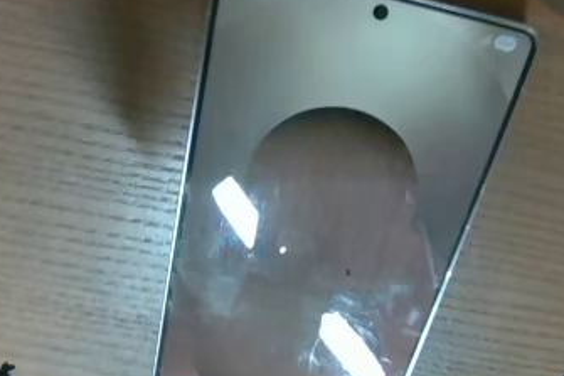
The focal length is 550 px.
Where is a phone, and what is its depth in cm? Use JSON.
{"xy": [362, 76], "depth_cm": 13.6}
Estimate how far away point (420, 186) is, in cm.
14.9
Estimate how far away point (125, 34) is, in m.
0.14
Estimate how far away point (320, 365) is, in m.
0.17
